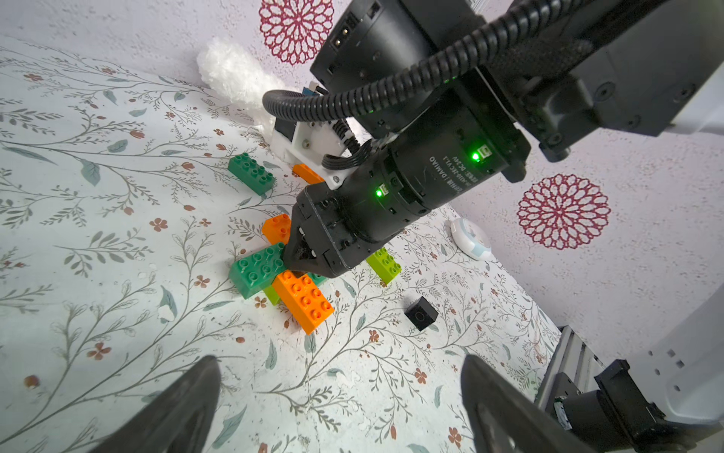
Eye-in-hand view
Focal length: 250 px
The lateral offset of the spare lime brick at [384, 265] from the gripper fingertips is 6.0 centimetres right.
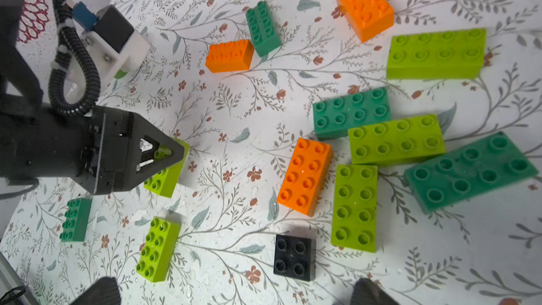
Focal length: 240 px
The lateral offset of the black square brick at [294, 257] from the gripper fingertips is 4.9 centimetres right.
